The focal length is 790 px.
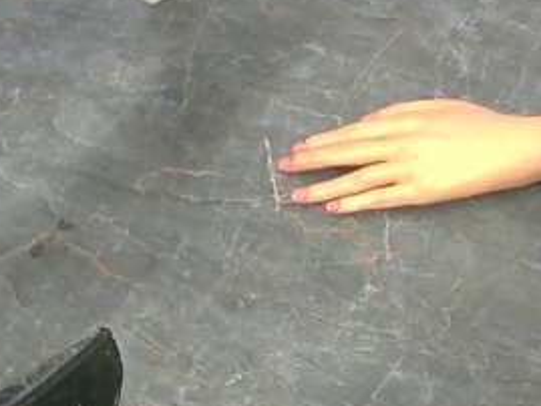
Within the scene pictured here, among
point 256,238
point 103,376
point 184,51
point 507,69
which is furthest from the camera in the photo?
point 184,51

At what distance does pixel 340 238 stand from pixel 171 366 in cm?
14.1

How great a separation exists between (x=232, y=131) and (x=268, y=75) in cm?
6.0

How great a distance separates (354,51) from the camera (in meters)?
0.634

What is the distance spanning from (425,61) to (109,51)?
0.864 ft

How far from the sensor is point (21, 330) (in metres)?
0.544

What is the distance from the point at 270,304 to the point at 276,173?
0.106 metres

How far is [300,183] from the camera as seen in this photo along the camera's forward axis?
571mm

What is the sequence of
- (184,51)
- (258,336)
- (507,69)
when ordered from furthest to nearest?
1. (184,51)
2. (507,69)
3. (258,336)

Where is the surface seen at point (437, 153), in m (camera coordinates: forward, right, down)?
(0.523, 0.112, -0.033)

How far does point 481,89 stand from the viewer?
59.2cm

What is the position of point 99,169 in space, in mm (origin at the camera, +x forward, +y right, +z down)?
(611, -127, -24)

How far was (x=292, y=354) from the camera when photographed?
49.9cm

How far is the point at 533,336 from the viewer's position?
0.477 meters

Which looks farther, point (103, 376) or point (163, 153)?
point (163, 153)

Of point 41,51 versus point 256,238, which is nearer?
point 256,238

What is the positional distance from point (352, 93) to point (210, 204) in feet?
0.463

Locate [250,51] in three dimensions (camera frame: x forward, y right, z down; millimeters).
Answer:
(653, -15, -123)

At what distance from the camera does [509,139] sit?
1.681ft

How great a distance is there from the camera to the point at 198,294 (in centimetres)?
53.5

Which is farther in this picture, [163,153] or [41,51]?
[41,51]

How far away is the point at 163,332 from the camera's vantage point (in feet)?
1.720

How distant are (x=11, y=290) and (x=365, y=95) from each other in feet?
0.964
